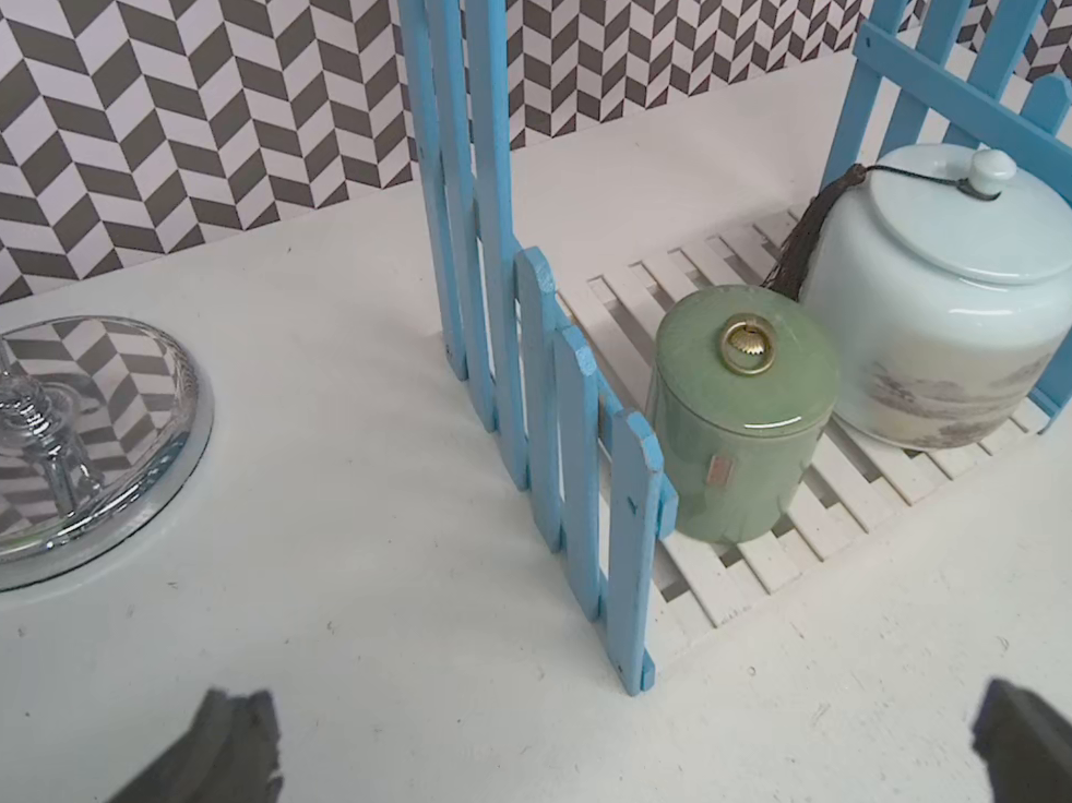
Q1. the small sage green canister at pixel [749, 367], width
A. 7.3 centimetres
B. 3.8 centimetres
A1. A

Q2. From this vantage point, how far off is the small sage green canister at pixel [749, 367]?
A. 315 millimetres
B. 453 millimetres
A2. A

